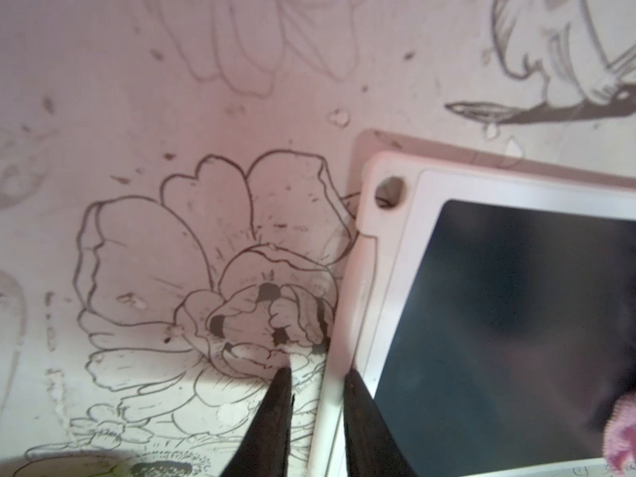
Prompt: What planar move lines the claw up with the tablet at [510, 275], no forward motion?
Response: right: 6.3 centimeters, up: 3.7 centimeters

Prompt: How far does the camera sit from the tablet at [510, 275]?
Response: 8.7 centimeters

